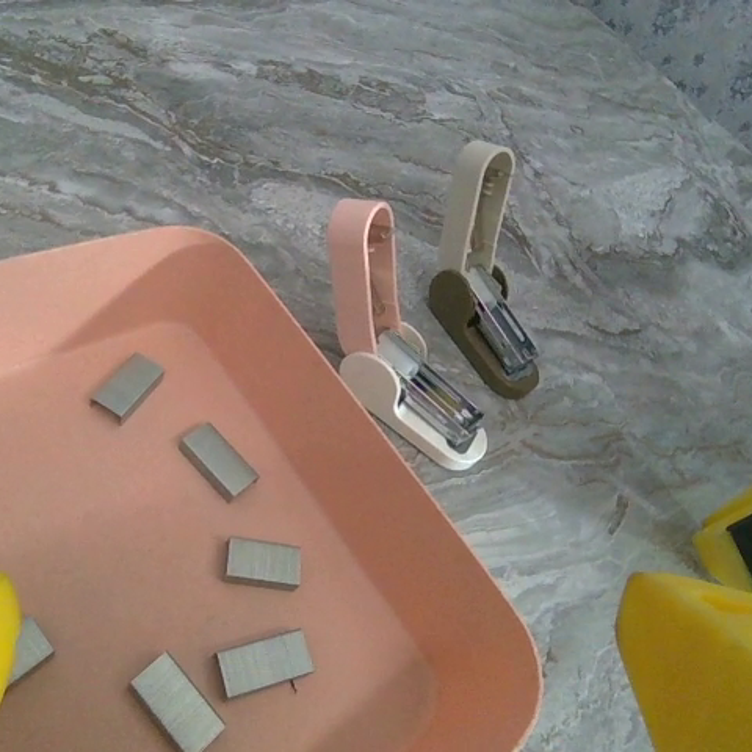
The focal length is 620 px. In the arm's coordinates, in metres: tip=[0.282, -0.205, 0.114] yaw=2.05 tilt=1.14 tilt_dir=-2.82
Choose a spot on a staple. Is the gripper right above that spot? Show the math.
Staple: at (163, 688)
Where the gripper would land: (203, 713)
Error right in the image: about -0.012 m
Error up in the image: about 0.006 m
Image right, in the arm's axes = (cos(yaw), sin(yaw)) = (cos(2.05), sin(2.05)) = (-0.461, 0.887)
Image up, in the arm's axes = (-sin(yaw), cos(yaw)) = (-0.887, -0.461)
Move = error right * image right + error up * image up = -0.012 * (-0.461, 0.887) + 0.006 * (-0.887, -0.461) = (0.000, -0.013) m
New position = tip + move = (0.282, -0.205) + (0.000, -0.013) = (0.282, -0.218) m
Length of the move = sqrt(0.000^2 + (-0.013)^2) = 0.013 m
Lined up (within 0.02 m)? 0.013 < 0.02, so yes
